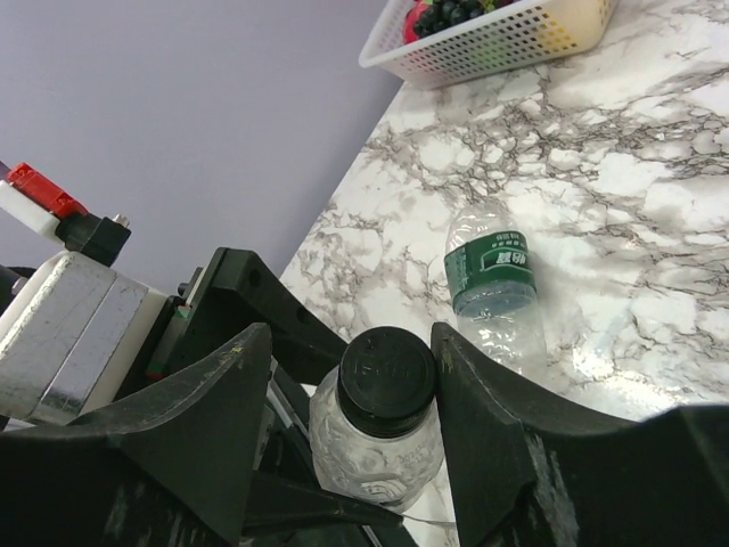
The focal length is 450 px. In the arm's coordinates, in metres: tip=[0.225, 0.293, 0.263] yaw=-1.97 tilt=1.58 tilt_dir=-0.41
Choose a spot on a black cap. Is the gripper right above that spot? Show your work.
Black cap: pixel (385, 382)
Where the gripper would land: (617, 487)
Offset right in the picture ~ 0.012 m, after correcting for the viewing angle (in raw pixels, the point is left of the landing spot)
Offset up in the picture ~ -0.021 m, after correcting for the viewing angle (in raw pixels, the point is above the landing spot)
Picture right, in the arm's axes = (cos(yaw), sin(yaw)) = (cos(-1.97), sin(-1.97)) = (-0.389, -0.921)
Picture up, in the arm's axes = (-sin(yaw), cos(yaw)) = (0.921, -0.389)
Move = offset right * picture right + offset up * picture up = 0.012 * (-0.389, -0.921) + (-0.021) * (0.921, -0.389) = (-0.024, -0.003) m
Target = tip + move = (0.225, 0.293) + (-0.024, -0.003) = (0.201, 0.290) m
Distance to move = sqrt((-0.024)**2 + (-0.003)**2) = 0.024 m
Lined up (within 0.02 m)? 0.024 >= 0.02, so no
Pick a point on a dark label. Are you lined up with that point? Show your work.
Dark label: pixel (497, 256)
Where the gripper would land: (617, 487)
Offset right in the picture ~ -0.016 m
Offset up in the picture ~ 0.177 m
Picture right, in the arm's axes = (cos(yaw), sin(yaw)) = (cos(-1.97), sin(-1.97)) = (-0.389, -0.921)
Picture up, in the arm's axes = (-sin(yaw), cos(yaw)) = (0.921, -0.389)
Move = offset right * picture right + offset up * picture up = -0.016 * (-0.389, -0.921) + 0.177 * (0.921, -0.389) = (0.169, -0.054) m
Target = tip + move = (0.225, 0.293) + (0.169, -0.054) = (0.394, 0.239) m
Distance to move = sqrt(0.169**2 + (-0.054)**2) = 0.177 m
Lined up (within 0.02 m)? 0.177 >= 0.02, so no
